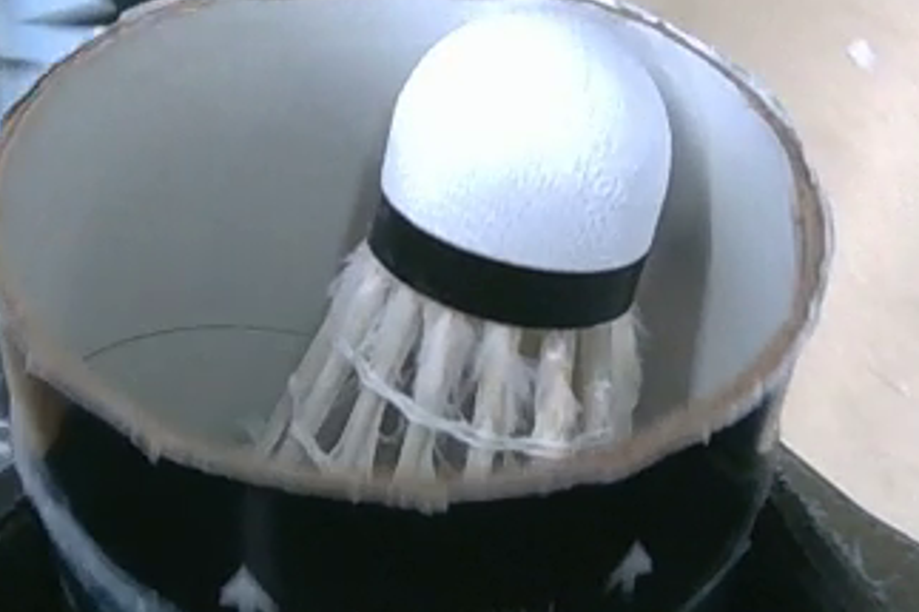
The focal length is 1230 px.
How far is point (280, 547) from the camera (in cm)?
8.0
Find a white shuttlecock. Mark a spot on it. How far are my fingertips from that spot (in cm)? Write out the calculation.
Where the fingertips would meet: at (434, 441), depth ~ 14.8 cm
White shuttlecock: at (468, 377), depth ~ 10.0 cm
Ahead = object depth - fingertip depth = 10.0 - 14.8 = -4.8 cm
Right of the fingertips ~ 0.5 cm
Down from the fingertips ~ -1.3 cm
Total distance = sqrt(ahead**2 + right**2 + down**2) = sqrt((-4.8)**2 + 0.5**2 + (-1.3)**2) = 5.0 cm
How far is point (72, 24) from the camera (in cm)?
40.1
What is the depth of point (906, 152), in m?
0.354
